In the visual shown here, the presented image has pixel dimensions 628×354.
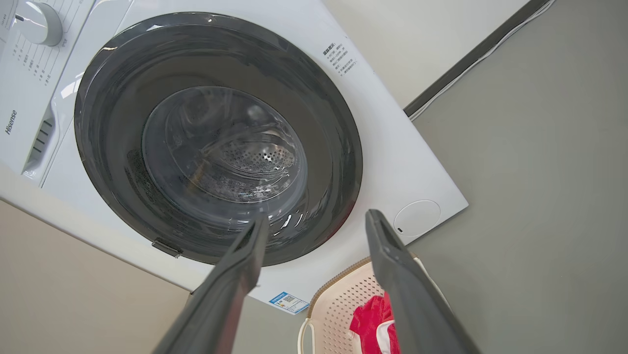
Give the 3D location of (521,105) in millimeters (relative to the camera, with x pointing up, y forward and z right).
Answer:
(192, 623, 553)

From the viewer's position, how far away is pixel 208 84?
14.08 inches

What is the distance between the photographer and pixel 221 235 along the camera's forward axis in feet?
1.759

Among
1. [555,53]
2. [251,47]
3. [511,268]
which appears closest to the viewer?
[251,47]

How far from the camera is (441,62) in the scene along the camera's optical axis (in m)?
0.807

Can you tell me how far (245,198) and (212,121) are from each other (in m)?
0.178

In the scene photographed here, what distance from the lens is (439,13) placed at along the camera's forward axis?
728mm

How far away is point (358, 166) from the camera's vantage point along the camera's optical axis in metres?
0.420

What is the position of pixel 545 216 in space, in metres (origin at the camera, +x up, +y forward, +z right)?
(-0.072, 0.443, 0.440)

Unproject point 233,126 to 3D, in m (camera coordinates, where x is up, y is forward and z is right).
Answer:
(0.095, 0.447, -0.148)

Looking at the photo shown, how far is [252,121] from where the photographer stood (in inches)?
17.45

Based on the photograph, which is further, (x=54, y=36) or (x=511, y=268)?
(x=511, y=268)

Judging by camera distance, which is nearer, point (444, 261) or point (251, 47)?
point (251, 47)

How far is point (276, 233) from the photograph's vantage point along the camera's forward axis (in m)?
0.530

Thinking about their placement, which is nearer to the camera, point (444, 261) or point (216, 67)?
point (216, 67)

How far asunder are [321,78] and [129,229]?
0.515 metres

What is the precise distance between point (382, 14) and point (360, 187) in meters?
0.594

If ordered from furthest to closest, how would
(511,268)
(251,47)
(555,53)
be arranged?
(555,53)
(511,268)
(251,47)

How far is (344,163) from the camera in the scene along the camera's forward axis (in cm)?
42.1

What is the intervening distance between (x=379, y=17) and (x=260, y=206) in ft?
2.168

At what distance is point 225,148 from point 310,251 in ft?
0.959

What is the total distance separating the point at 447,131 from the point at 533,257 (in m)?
0.458

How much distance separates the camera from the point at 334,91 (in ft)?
1.159
